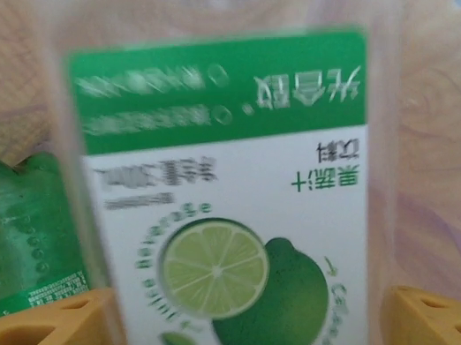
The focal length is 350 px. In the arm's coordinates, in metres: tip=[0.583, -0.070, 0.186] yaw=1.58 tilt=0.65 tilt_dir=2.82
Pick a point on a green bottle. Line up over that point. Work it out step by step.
Green bottle: at (25, 252)
Spot straight below the gripper: (254, 304)
Gap right in the picture ≈ -0.091 m
Gap up in the picture ≈ 0.010 m
Picture right, in the arm's axes = (cos(yaw), sin(yaw)) = (cos(1.58), sin(1.58)) = (-0.009, 1.000)
Picture up, in the arm's axes = (-sin(yaw), cos(yaw)) = (-1.000, -0.009)
Move = gap right × picture right + gap up × picture up = -0.091 × (-0.009, 1.000) + 0.010 × (-1.000, -0.009) = (-0.009, -0.091) m
Target = tip + move = (0.583, -0.070) + (-0.009, -0.091) = (0.574, -0.161) m
Length of the move = √((-0.009)² + (-0.091)²) = 0.091 m
Already lined up (within 0.02 m)? 0.091 ≥ 0.02, so no
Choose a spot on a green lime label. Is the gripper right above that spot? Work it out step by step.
Green lime label: at (225, 160)
Spot straight below the gripper: (254, 304)
Gap right in the picture ≈ -0.015 m
Gap up in the picture ≈ 0.031 m
Picture right, in the arm's axes = (cos(yaw), sin(yaw)) = (cos(1.58), sin(1.58)) = (-0.009, 1.000)
Picture up, in the arm's axes = (-sin(yaw), cos(yaw)) = (-1.000, -0.009)
Move = gap right × picture right + gap up × picture up = -0.015 × (-0.009, 1.000) + 0.031 × (-1.000, -0.009) = (-0.031, -0.015) m
Target = tip + move = (0.583, -0.070) + (-0.031, -0.015) = (0.552, -0.085) m
Length of the move = √((-0.031)² + (-0.015)²) = 0.034 m
Lined up (within 0.02 m)? 0.034 ≥ 0.02, so no
